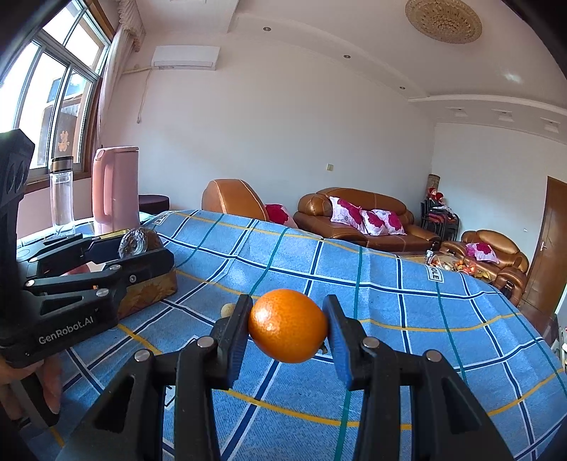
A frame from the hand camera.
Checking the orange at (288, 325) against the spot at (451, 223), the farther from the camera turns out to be the spot at (451, 223).
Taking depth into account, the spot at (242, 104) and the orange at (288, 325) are 2.73 m apart.
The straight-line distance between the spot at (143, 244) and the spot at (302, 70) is 3.11 m.
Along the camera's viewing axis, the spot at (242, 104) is 2.16 m out.
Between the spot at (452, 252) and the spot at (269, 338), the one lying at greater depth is the spot at (452, 252).
